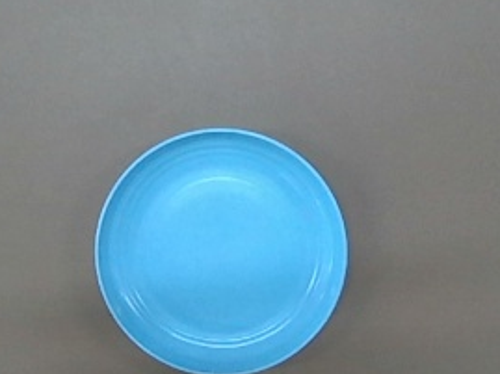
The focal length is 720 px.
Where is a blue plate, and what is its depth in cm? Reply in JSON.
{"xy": [220, 250], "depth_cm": 58.3}
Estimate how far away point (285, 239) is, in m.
0.579
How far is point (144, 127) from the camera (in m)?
0.578
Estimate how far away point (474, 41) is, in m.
0.567
